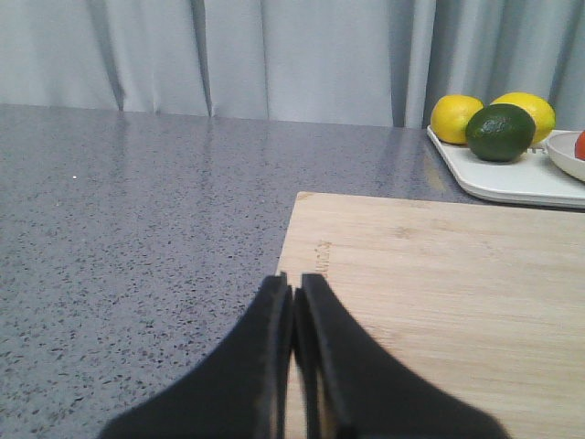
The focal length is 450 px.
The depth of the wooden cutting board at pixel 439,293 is 25.0 centimetres.
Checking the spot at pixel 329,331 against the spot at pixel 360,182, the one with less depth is the spot at pixel 329,331.
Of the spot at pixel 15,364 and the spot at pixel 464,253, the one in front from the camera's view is the spot at pixel 15,364.
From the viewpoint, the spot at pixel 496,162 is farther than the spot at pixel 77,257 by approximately 22.3 centimetres.
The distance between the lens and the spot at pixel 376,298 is 24.4 centimetres.
